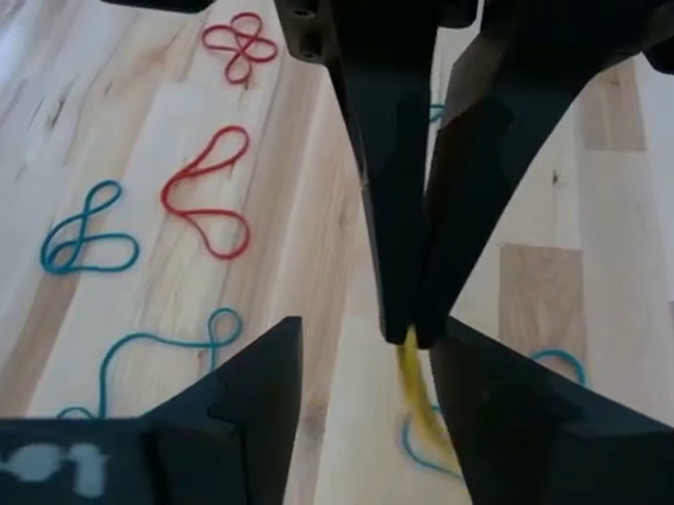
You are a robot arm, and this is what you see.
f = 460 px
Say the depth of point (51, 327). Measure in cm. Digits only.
28.1
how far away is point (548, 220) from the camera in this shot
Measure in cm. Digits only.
27.9
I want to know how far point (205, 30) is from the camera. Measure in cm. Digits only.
38.7
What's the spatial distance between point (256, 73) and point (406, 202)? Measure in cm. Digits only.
30.9
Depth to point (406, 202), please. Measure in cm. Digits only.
8.9
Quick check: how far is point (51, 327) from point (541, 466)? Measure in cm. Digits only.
30.3
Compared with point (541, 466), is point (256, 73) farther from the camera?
yes
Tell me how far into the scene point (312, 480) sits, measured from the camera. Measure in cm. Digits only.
23.0
